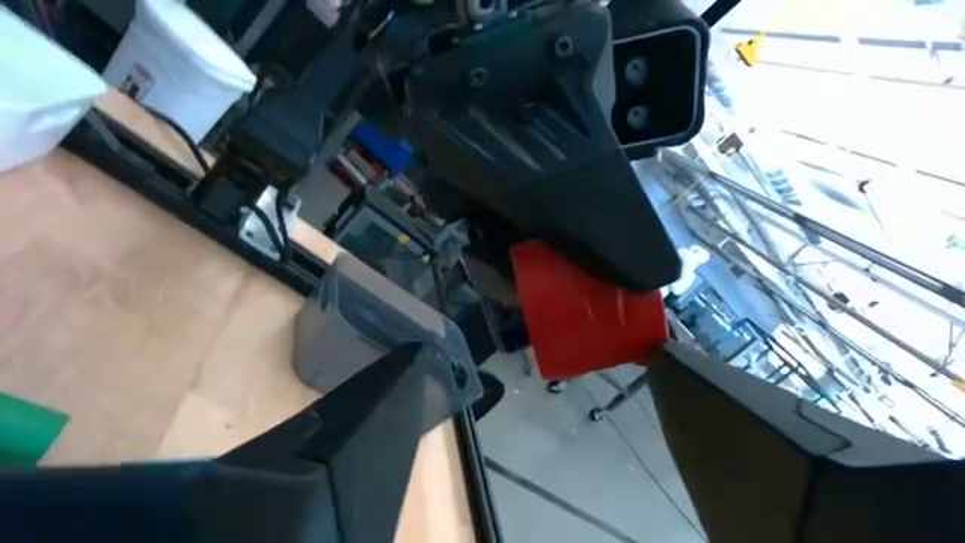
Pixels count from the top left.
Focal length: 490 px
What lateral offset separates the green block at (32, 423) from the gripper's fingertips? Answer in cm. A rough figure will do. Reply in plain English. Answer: Best guess: 24 centimeters to the left.
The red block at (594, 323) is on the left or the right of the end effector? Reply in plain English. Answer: Right, no doubt.
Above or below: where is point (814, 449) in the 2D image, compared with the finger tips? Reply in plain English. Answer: In the 2D image, point (814, 449) is below the finger tips.
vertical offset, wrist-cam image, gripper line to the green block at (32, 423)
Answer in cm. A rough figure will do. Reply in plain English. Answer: Shift 10 centimeters down to line up.
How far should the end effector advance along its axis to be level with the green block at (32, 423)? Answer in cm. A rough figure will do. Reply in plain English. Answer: 11 centimeters forward.
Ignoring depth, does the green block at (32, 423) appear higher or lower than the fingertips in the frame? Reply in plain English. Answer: In the frame, the green block at (32, 423) appears lower than the fingertips.
